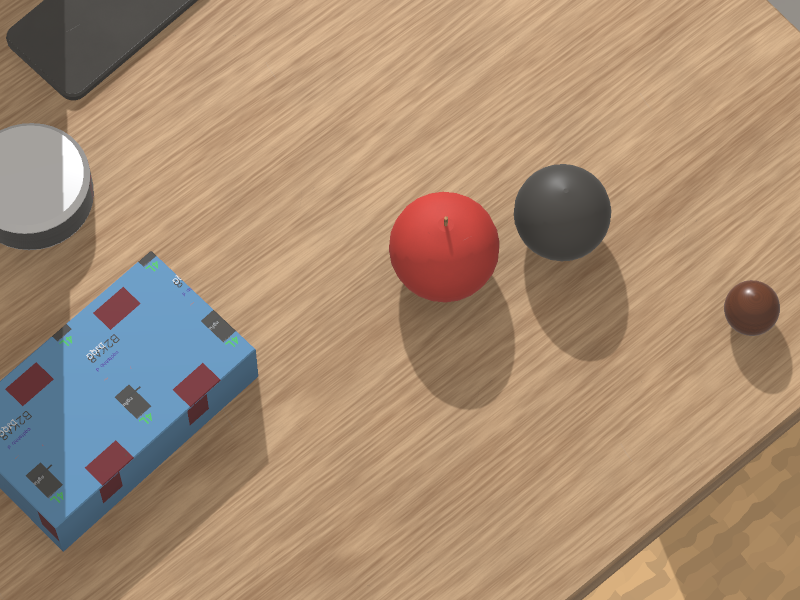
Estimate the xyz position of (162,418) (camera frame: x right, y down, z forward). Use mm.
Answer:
(-155, 77, 1653)

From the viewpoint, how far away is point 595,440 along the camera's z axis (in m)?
1.702

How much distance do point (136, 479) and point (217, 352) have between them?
100 millimetres

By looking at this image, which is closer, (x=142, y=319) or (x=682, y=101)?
(x=142, y=319)

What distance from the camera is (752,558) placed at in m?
2.489

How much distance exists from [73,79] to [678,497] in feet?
1.706

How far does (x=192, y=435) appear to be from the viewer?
1699mm

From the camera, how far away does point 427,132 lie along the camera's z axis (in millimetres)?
1797

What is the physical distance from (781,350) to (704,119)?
18.4 cm

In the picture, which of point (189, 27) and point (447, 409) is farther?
point (189, 27)

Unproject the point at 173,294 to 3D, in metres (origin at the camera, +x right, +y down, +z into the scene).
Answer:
(-0.151, -0.004, 1.690)

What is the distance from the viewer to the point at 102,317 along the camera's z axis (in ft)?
5.520

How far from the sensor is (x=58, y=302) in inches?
68.46

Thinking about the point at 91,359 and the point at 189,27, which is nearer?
the point at 91,359

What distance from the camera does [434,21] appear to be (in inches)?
72.21

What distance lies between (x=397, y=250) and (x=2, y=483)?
0.304 m

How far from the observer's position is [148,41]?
182.1 cm
